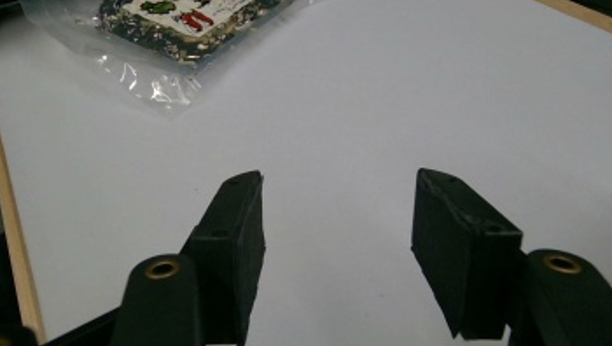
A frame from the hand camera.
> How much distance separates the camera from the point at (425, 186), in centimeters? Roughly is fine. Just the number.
9
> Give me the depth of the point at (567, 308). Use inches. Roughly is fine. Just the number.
2
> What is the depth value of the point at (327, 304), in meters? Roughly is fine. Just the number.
0.20
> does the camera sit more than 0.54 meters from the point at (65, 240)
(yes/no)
No
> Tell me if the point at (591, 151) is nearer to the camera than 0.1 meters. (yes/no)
No
